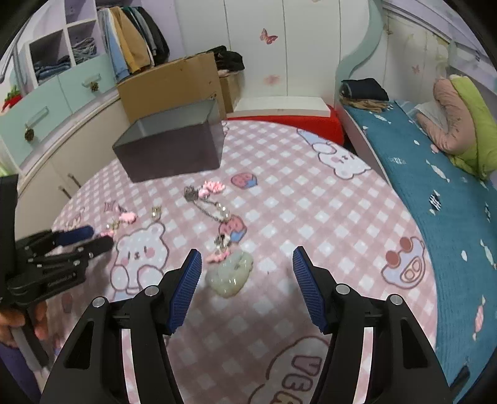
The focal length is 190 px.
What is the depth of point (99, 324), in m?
0.046
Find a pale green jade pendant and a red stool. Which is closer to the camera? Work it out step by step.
Pale green jade pendant: at (231, 277), depth ~ 15.1 cm
Red stool: at (295, 121), depth ~ 111.6 cm
Comparison: 15.1 < 111.6
Closer: pale green jade pendant
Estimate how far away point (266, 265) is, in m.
0.154
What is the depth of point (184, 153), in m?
0.225
